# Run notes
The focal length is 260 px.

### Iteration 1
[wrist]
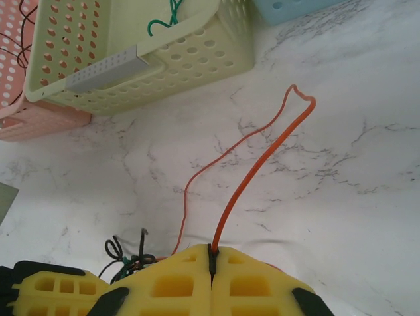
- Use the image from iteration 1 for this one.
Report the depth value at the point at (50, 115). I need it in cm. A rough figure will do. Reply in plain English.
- The camera is 29 centimeters from the point at (50, 115).
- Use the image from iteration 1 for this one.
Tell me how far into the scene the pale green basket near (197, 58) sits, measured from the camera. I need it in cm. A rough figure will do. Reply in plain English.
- About 20 centimeters from the camera.

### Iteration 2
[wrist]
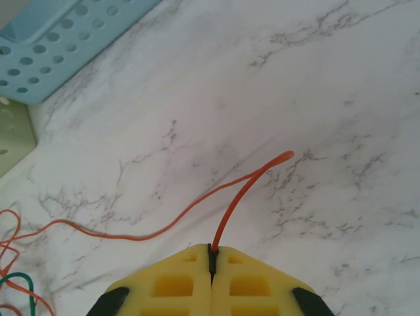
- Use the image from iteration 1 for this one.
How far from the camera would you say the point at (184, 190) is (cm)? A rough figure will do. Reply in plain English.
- Around 24 centimeters.

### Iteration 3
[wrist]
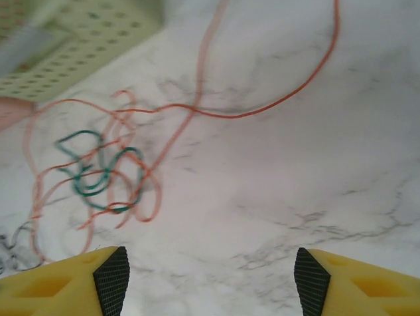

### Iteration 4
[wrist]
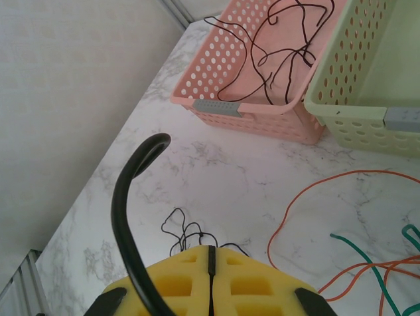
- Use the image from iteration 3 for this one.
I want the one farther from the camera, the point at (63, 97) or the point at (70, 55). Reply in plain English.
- The point at (63, 97) lies farther out.
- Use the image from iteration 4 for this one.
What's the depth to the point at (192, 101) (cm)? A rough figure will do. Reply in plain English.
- About 34 centimeters from the camera.
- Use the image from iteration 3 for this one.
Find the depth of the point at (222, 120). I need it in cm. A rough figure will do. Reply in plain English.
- Approximately 20 centimeters.
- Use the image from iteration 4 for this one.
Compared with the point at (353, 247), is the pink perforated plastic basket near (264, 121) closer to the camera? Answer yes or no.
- No
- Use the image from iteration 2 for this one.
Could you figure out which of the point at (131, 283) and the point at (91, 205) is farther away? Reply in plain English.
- The point at (91, 205) is more distant.
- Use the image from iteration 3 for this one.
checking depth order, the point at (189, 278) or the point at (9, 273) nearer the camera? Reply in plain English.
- Closer: the point at (189, 278)
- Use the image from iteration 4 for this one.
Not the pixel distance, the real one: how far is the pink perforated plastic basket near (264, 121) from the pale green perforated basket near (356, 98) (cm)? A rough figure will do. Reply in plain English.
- About 10 centimeters, straight-line.
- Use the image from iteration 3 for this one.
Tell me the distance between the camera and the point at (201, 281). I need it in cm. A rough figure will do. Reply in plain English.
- The depth is 20 centimeters.
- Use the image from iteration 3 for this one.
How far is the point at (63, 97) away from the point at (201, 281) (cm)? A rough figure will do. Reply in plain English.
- I get 26 centimeters.
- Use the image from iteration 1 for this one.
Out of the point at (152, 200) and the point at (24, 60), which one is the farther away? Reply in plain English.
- Looks like the point at (24, 60).
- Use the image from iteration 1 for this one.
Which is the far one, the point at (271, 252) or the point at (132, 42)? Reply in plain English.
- The point at (132, 42) is farther.
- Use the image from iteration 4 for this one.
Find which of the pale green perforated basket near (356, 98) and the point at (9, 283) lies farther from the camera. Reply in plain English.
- It would be the point at (9, 283).
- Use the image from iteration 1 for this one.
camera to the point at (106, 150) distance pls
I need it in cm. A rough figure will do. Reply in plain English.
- 30 centimeters from the camera.
